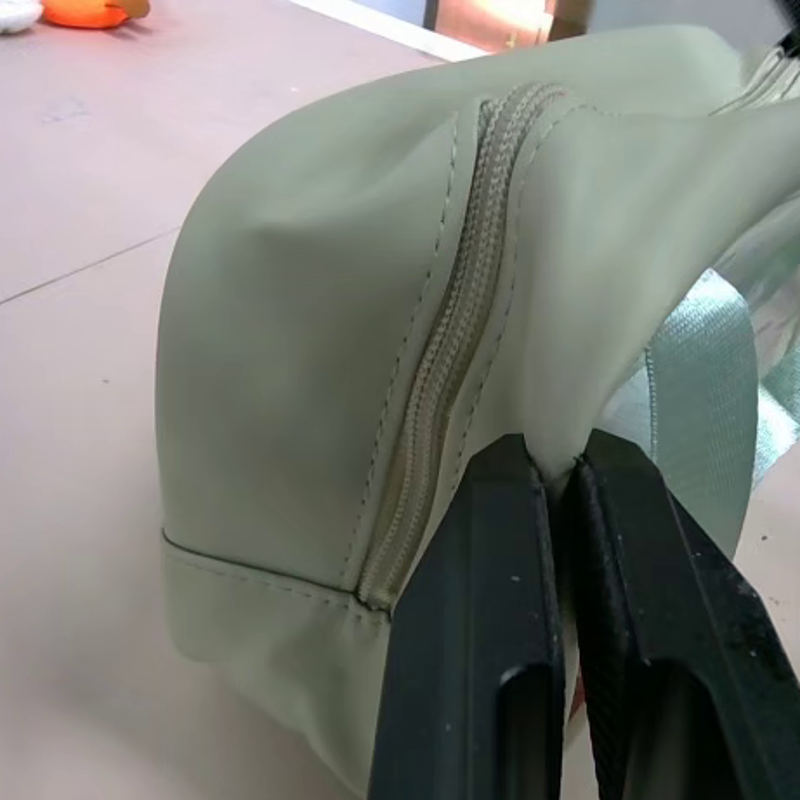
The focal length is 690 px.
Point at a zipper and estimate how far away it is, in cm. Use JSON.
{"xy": [507, 120], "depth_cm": 9.9}
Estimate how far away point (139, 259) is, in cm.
30.8
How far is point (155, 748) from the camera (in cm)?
16.0
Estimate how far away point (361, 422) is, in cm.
10.9
